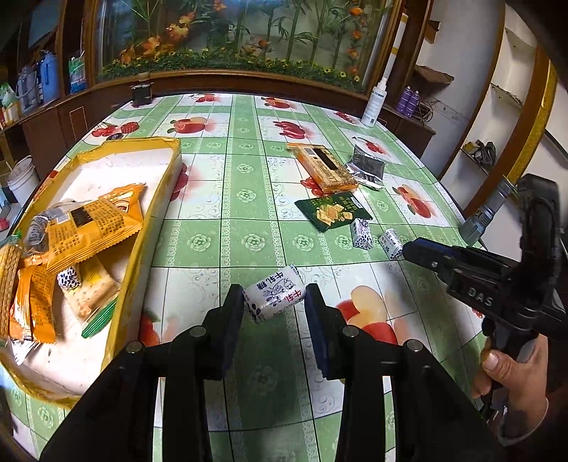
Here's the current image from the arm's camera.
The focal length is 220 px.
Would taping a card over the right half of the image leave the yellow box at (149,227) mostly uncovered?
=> Yes
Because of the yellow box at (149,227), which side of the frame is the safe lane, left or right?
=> Right
